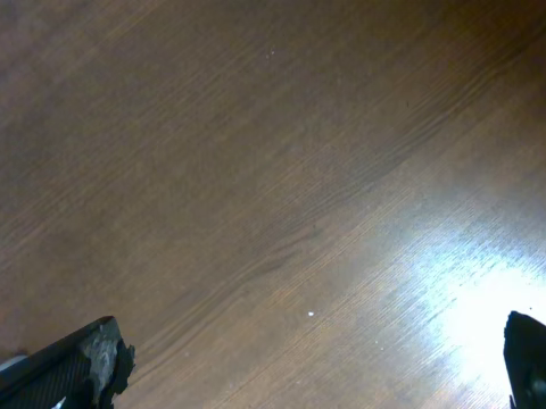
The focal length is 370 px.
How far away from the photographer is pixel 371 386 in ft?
1.265

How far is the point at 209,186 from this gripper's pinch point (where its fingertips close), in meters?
0.293

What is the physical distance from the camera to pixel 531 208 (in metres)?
0.385

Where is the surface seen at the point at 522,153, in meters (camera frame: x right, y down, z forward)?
(0.274, -0.055, 0.383)

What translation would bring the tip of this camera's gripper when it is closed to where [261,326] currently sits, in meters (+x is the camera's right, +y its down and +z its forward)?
(-0.018, 0.091, 0.286)

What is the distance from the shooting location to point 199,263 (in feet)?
1.235

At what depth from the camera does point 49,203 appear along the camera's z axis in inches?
14.60

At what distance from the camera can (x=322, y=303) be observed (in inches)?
15.02

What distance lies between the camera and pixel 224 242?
0.377 meters

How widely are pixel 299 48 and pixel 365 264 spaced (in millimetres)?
233

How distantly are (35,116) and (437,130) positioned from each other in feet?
1.320

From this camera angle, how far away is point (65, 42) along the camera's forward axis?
368 mm

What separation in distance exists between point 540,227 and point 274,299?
0.303m

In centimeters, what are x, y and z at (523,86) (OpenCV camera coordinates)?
(27.4, -12.9, 38.1)

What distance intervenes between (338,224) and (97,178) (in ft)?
0.798

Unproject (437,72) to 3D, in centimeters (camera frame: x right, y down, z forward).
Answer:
(17.5, -14.1, 37.8)

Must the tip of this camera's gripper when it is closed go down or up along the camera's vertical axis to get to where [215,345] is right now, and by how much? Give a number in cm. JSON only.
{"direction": "down", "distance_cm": 10.9}

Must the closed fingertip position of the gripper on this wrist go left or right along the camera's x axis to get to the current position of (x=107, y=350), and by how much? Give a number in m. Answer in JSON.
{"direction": "left", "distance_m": 0.044}

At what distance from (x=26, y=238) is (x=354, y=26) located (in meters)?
0.387

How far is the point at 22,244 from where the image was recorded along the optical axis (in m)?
0.371

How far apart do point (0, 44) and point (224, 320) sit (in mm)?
343

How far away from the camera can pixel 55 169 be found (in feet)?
1.215
